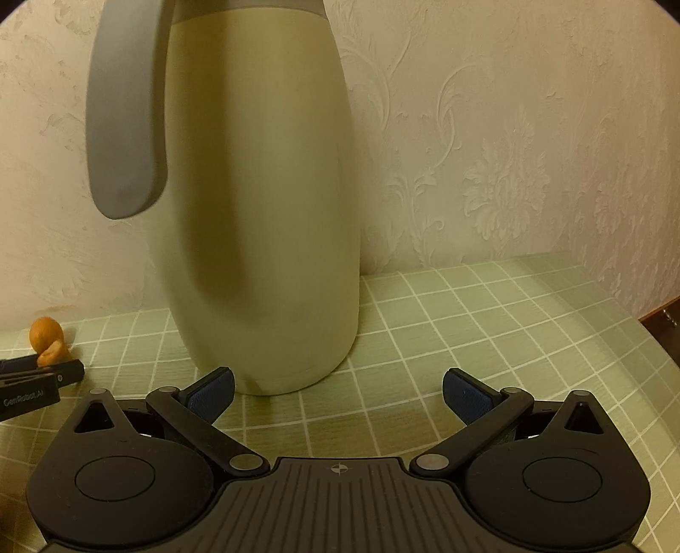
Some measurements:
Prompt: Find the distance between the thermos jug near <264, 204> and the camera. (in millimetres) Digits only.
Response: 123

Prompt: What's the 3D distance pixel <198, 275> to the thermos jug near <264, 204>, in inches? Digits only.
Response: 1.8

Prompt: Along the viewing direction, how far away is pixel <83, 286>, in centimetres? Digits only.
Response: 26.5

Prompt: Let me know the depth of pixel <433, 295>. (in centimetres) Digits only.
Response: 27.8

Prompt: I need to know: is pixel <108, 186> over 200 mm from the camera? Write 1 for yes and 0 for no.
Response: 0

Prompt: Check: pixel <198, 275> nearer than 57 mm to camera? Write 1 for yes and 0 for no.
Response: 0

